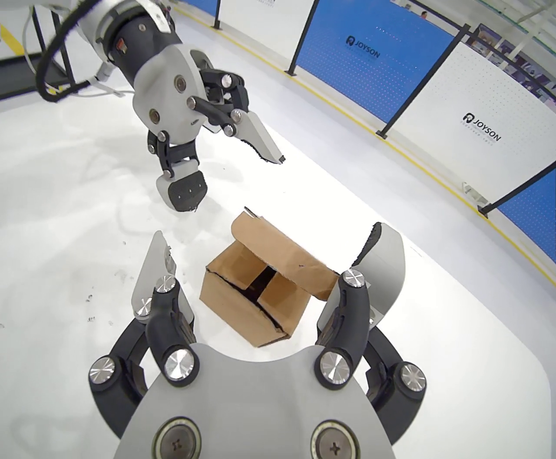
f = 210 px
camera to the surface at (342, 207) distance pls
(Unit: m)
0.387 m
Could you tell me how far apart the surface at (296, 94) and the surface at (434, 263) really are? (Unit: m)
2.406 m
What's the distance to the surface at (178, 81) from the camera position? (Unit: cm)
15.6 cm
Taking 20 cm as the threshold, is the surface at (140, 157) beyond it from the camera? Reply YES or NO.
YES
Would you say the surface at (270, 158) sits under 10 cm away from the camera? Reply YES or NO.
NO
